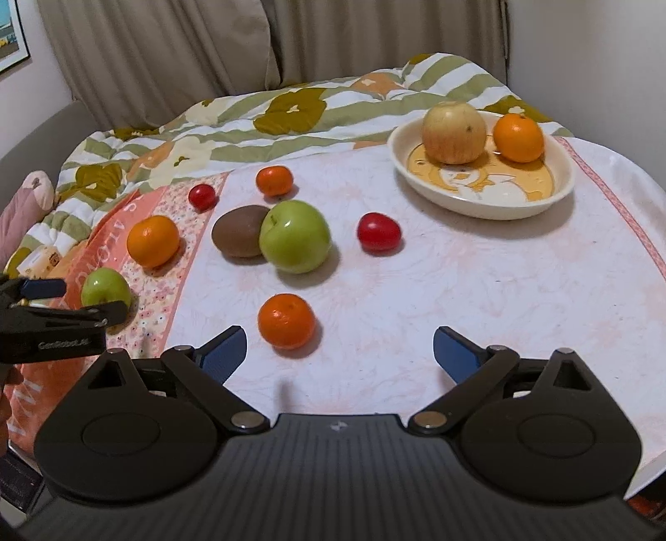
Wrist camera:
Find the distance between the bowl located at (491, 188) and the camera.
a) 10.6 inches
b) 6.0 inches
a)
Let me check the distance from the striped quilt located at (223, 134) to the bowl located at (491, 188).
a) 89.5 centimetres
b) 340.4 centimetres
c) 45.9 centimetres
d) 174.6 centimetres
a)
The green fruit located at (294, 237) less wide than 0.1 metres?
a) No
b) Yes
b)
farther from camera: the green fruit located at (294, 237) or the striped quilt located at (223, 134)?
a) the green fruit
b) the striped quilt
b)
